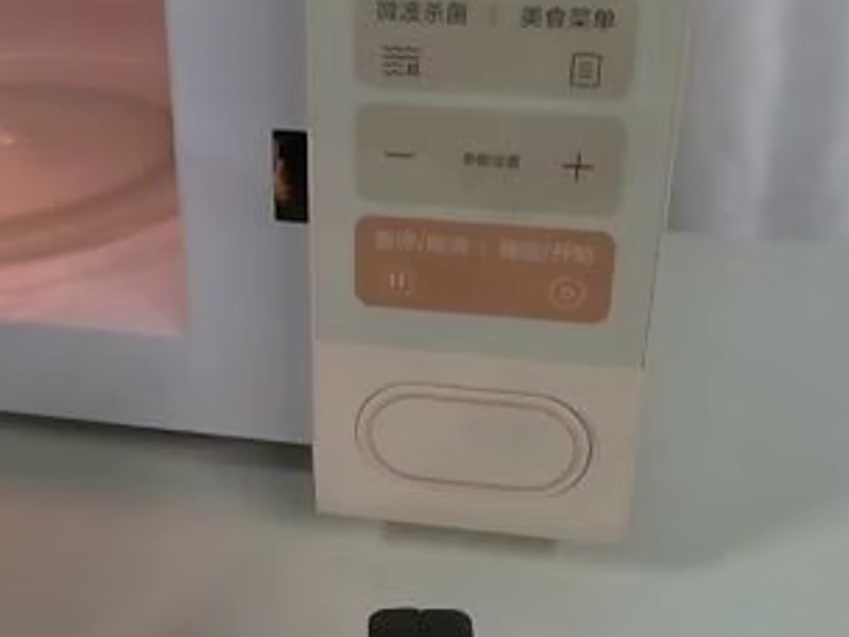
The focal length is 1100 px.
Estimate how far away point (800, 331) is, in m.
0.41
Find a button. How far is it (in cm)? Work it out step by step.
Position in the image: (484, 440)
Opposite edges: (355, 428), (589, 449)
Size in the image = √((589 − 355)² + (449 − 428)²) = 235 px
Actual size ≈ 5.7 cm
Depth = focal length × actual size ÷ size in the image = 1100 × 5.7 ÷ 235 = 26.7 cm
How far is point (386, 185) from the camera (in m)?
0.24
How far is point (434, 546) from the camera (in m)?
0.30
